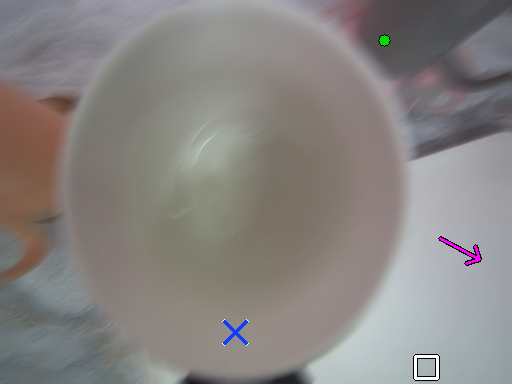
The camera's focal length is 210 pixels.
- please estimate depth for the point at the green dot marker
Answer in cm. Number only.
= 17.9
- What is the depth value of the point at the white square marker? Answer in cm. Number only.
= 19.8
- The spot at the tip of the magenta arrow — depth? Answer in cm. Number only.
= 20.1
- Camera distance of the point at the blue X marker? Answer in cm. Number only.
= 6.5
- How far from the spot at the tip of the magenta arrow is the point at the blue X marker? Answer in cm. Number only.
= 24.4
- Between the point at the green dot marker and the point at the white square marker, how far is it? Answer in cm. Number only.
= 26.1
